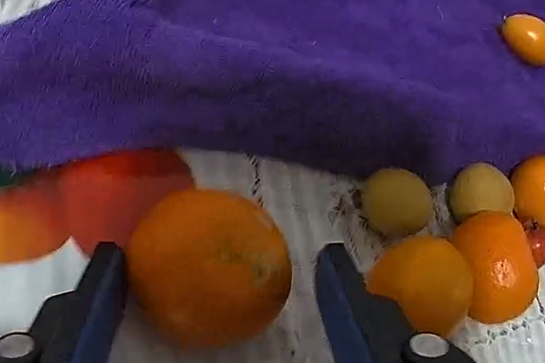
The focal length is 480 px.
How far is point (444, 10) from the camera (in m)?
0.270
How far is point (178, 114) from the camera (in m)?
0.142
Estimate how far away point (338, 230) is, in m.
0.155
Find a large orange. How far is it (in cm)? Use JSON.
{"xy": [210, 267], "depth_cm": 10.3}
